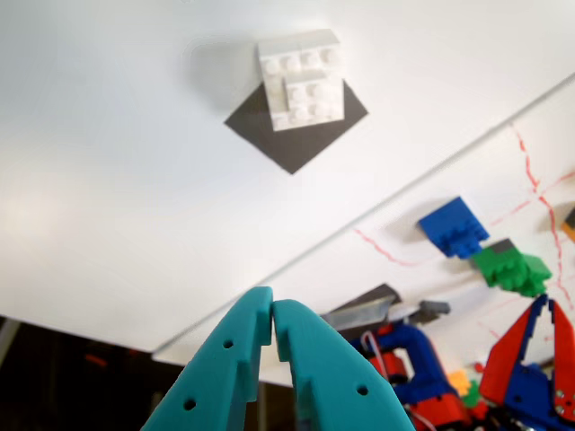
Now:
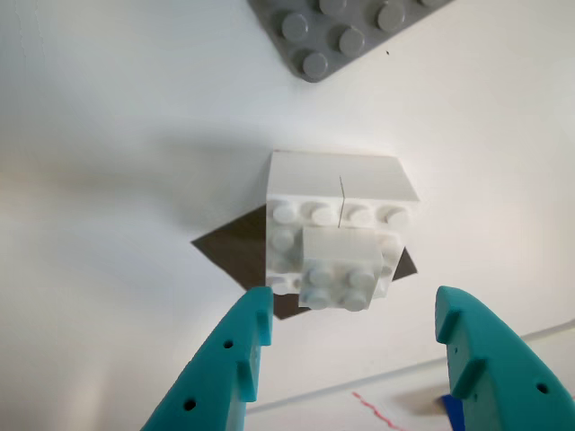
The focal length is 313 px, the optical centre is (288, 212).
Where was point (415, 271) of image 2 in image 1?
[367, 112]
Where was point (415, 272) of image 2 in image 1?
[368, 113]
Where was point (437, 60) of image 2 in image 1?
out of view
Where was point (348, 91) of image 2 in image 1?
out of view
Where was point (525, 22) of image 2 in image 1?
out of view
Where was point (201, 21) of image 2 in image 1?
out of view
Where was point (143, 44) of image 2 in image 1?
out of view
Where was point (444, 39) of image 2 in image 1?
out of view
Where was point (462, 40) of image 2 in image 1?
out of view
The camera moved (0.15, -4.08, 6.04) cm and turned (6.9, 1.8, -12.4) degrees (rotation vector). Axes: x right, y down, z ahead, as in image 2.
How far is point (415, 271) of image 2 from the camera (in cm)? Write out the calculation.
Same point in image 1: (367, 112)
Lens distortion: small
Corrected for the turn = (367, 112) rotated by (-6.9, -1.8, 12.4) degrees = (370, 170)
Parallax in y = 170 - 271 = -101 px
Pixels from centre = 170 - 212 = -42 px
Depth = (focal length * move down - pixels from centre * move ahead) / parallax = (313 * (-4.08) - (-42) * 6.04) / (-101) = (-1277.04 - (-253.68)) / (-101) = -1023.36 / (-101) = 10.1 cm
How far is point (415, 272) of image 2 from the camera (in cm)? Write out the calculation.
Same point in image 1: (368, 113)
Lens distortion: small
Corrected for the turn = (368, 113) rotated by (-6.9, -1.8, 12.4) degrees = (370, 171)
Parallax in y = 171 - 272 = -101 px
Pixels from centre = 171 - 212 = -41 px
Depth = (focal length * move down - pixels from centre * move ahead) / parallax = (313 * (-4.08) - (-41) * 6.04) / (-101) = (-1277.04 - (-247.64)) / (-101) = -1029.4 / (-101) = 10.2 cm
